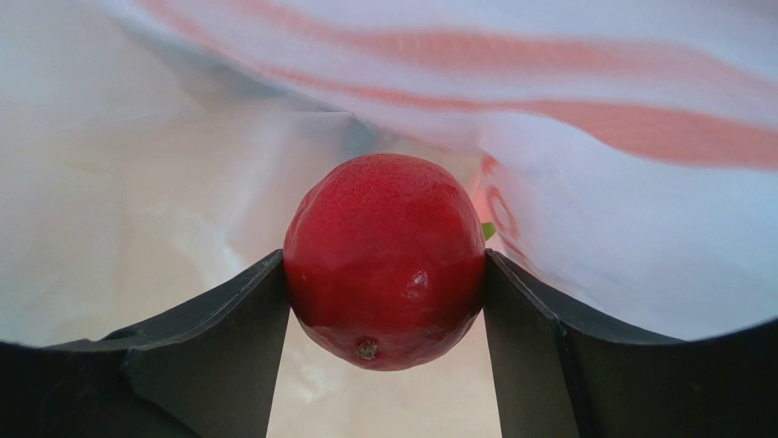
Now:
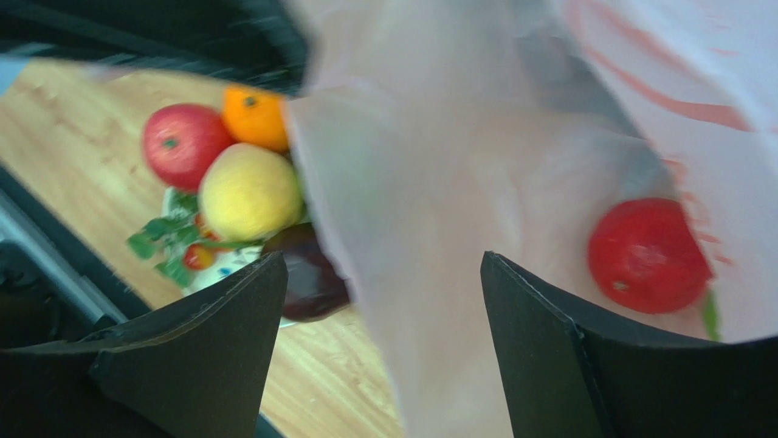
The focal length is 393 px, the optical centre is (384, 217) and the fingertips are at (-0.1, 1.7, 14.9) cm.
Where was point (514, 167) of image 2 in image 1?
[198, 198]
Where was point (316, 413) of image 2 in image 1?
out of view
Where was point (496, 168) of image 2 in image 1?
[169, 205]
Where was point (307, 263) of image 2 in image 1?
out of view
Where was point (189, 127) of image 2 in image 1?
out of view
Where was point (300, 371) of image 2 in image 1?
out of view
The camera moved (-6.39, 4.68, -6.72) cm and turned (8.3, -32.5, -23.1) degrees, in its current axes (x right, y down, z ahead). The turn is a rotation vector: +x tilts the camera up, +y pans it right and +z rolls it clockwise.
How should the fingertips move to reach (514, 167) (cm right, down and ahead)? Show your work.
Match in image 1: (198, 198)
Lens distortion: small
Without the rotation = (198, 198) rotated by (-8.3, 32.5, 23.1) degrees = (437, 232)
Shift in x = 437 − 514 = -77 px
Pixels from centre = 437 − 384 = 53 px
Depth = (focal length × move right − pixels from centre × move ahead) / shift = (393 × (-6.39) − 53 × (-6.72)) / (-77) = (-2511.27 − (-356.16)) / (-77) = -2155.11 / (-77) = 28.0 cm
Right of the camera = (x − centre x) × depth / focal length = (514 − 384) × 28.0 / 393 = 9.3 cm
Down from the camera = (y − centre y) × depth / focal length = (167 − 217) × 28.0 / 393 = -3.6 cm
Offset = (right, down, depth) − fingertips = (9.3, -3.6, 28.0) − (-0.1, 1.7, 14.9) = (9.4, -5.3, 13.1) cm
Between the fingers? no
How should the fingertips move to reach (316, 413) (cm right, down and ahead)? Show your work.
Match in image 1: out of view, so can't triangulate
Depth by eye ≈ 32.3 cm
Right of the camera ≈ -5.6 cm
Down from the camera ≈ 16.3 cm
Offset = (right, down, depth) − fingertips = (-5.6, 16.3, 32.3) − (-0.1, 1.7, 14.9) = (-5.5, 14.6, 17.4) cm
Between the fingers? no
